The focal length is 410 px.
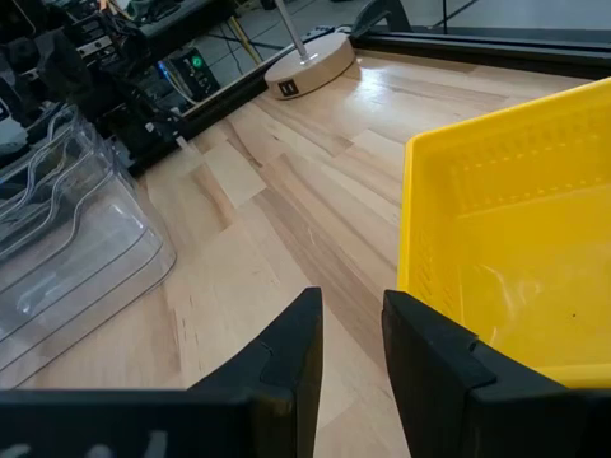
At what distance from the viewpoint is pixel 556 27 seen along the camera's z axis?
2.256m

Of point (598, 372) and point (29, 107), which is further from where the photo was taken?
point (29, 107)

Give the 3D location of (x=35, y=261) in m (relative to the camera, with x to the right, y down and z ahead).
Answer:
(-0.234, 0.028, 0.361)

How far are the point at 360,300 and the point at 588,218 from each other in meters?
0.133

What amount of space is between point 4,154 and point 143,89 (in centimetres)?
51.4

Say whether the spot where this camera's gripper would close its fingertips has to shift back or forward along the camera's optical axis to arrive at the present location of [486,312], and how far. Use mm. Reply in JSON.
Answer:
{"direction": "forward", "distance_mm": 93}

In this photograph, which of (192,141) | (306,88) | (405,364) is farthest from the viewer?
(192,141)

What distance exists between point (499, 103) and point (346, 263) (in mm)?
206

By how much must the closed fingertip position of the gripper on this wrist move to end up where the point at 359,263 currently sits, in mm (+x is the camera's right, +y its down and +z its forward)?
(23, 4, 169)

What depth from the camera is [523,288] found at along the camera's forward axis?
202 millimetres

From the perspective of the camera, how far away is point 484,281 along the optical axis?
0.215 m

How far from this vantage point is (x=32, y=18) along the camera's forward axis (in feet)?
1.556

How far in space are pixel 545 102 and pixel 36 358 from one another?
44.4 centimetres

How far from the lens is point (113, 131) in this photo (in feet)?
2.131

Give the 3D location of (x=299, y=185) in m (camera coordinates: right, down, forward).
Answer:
(-0.005, -0.043, 0.405)

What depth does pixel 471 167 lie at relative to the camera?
0.773 feet

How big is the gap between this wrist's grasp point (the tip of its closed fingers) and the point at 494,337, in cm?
11.5

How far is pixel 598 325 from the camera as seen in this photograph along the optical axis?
172 mm

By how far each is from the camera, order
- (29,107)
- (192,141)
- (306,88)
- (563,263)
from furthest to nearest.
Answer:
(192,141) → (306,88) → (29,107) → (563,263)

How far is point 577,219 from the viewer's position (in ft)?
0.708

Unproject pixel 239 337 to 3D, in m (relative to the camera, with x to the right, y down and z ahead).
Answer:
(-0.044, 0.074, 0.282)

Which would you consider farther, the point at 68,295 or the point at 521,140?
the point at 68,295

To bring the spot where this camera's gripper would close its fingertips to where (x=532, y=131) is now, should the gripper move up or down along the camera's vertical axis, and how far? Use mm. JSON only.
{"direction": "up", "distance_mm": 71}

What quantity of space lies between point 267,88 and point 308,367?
68.6 centimetres

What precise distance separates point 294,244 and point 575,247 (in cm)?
19.4

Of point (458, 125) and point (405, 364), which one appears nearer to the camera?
point (405, 364)

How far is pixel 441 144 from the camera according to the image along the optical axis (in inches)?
9.09
